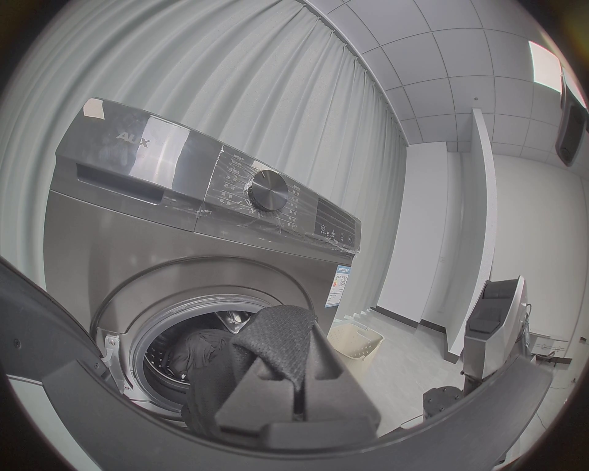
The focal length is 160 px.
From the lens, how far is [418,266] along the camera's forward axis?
1.895 metres

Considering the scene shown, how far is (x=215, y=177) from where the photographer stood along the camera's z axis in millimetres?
179

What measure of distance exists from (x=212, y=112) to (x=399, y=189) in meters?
2.496

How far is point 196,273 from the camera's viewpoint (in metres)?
0.194

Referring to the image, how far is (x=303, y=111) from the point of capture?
0.884 meters

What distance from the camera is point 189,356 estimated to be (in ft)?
1.038

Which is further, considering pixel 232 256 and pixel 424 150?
pixel 424 150

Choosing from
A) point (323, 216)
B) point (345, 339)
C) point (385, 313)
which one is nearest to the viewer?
point (323, 216)

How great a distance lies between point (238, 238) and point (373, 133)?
1892mm

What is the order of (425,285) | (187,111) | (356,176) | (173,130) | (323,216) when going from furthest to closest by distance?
(425,285)
(356,176)
(187,111)
(323,216)
(173,130)

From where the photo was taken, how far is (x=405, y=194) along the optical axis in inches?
86.63

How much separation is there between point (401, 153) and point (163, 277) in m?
3.007

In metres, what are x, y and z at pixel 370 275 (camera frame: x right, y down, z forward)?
(0.940, 0.509, 1.820)

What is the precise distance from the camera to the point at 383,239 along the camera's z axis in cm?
187.6

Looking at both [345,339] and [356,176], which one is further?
[356,176]

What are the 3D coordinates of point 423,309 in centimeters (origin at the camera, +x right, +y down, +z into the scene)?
(180.0, 104.7, 169.6)

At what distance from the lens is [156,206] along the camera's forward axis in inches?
5.73

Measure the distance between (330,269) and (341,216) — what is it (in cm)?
12.5

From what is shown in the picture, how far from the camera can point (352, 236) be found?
1.245 ft

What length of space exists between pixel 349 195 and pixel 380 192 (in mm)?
678

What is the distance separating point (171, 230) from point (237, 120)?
2.505 ft

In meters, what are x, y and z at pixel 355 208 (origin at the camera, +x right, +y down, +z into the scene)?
(0.539, -0.228, 1.345)

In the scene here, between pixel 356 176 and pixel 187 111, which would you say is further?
pixel 356 176
